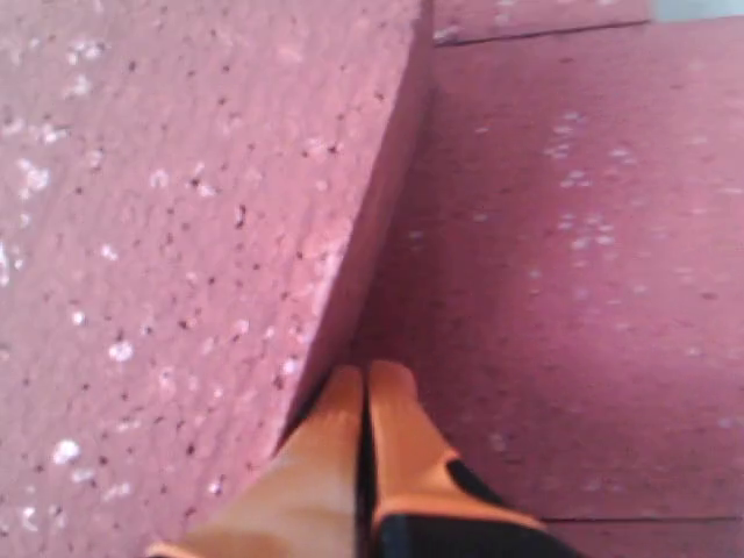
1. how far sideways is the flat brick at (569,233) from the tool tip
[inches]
2.0 to the right
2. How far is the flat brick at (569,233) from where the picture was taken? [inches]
5.6
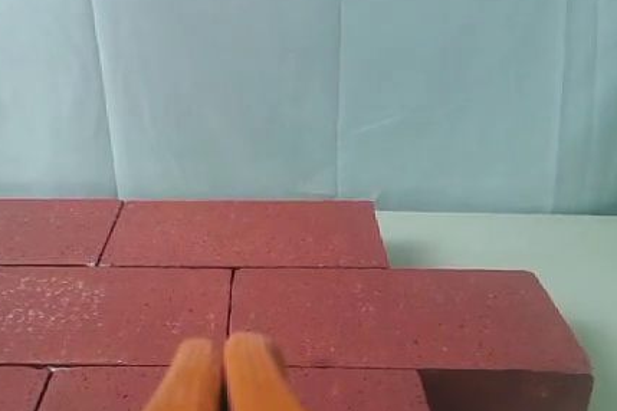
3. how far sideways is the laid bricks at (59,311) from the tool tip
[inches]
4.8 to the left
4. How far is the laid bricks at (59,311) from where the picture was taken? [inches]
20.8
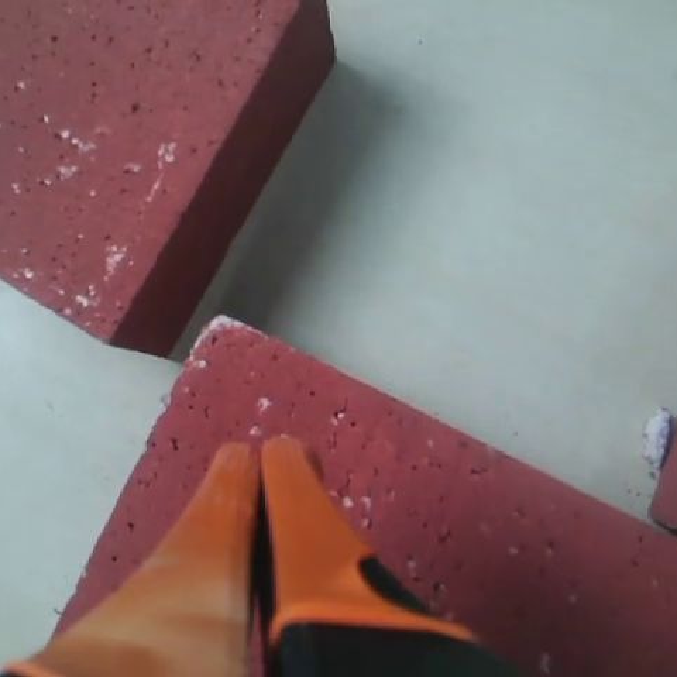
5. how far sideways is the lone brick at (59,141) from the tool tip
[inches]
2.3 to the left
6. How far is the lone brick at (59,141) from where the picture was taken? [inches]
7.8
